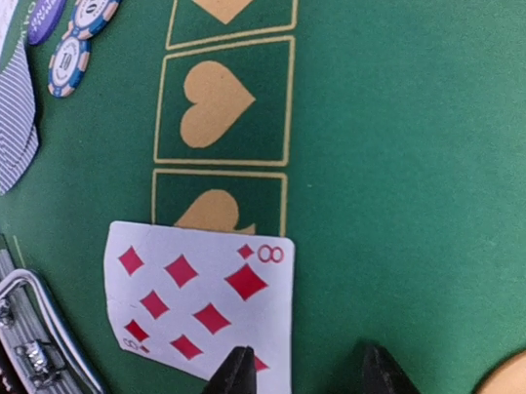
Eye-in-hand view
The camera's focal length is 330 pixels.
Operator: Gripper needs to go left or right to reach the purple disc?
Robot: left
Operator: need to line up on the card located at [192, 295], how much each way
Give it in cm.
Robot: left by 4.2, then up by 0.6
Operator: In gripper-forward terms, how far away is the card located at [192, 295] from the tips? Give it in cm. Number only.
Robot: 2.3
Operator: How far must you still advance to be level with the purple disc? Give it in cm. Number only.
Robot: 11.8
